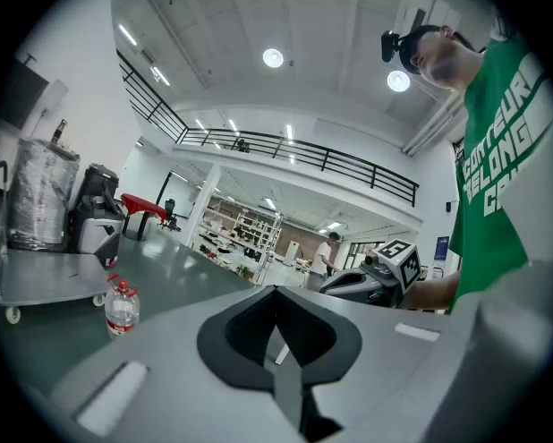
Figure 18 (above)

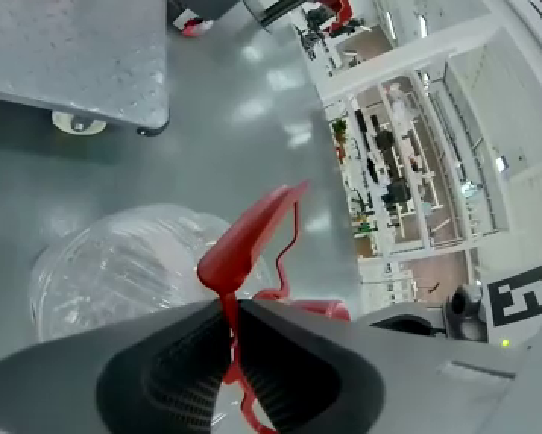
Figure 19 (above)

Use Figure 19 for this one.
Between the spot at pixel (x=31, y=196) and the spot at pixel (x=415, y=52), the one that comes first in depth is the spot at pixel (x=31, y=196).
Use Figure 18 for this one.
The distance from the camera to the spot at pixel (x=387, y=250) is 0.2 m.
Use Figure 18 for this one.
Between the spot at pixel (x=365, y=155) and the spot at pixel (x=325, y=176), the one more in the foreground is the spot at pixel (x=325, y=176).
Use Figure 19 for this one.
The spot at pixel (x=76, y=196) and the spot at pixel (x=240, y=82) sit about 1.1 m from each other.
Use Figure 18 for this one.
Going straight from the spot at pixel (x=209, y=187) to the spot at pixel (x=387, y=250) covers 3.7 m.
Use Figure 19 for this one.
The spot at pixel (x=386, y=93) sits 2.5 m from the camera.
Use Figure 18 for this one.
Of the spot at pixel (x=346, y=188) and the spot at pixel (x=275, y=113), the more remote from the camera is the spot at pixel (x=275, y=113).
